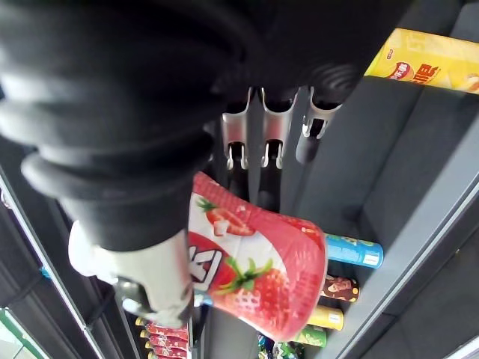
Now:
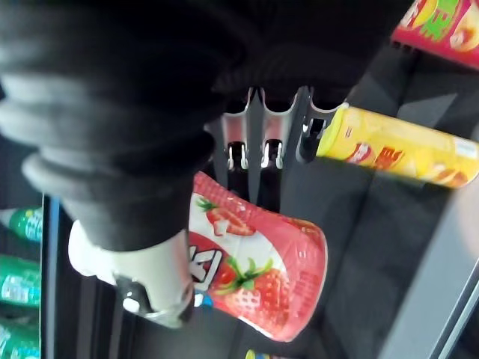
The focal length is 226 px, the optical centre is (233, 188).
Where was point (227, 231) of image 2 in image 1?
moved
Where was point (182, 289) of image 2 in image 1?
on the gripper
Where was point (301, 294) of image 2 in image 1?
moved
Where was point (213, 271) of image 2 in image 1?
moved
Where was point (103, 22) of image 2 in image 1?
on the gripper
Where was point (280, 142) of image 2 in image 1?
on the gripper
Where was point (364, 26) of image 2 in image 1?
on the gripper
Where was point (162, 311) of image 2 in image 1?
on the gripper
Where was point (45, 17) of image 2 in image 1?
on the gripper
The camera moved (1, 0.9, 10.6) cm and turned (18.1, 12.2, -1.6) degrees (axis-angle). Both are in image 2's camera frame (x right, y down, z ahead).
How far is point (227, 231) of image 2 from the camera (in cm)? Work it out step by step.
Match in image 1: it moved, so can't triangulate
Depth by eye: about 10.3 cm
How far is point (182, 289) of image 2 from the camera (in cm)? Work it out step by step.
Match in image 1: it moves with the camera, so can't triangulate
Depth by eye: about 7.8 cm
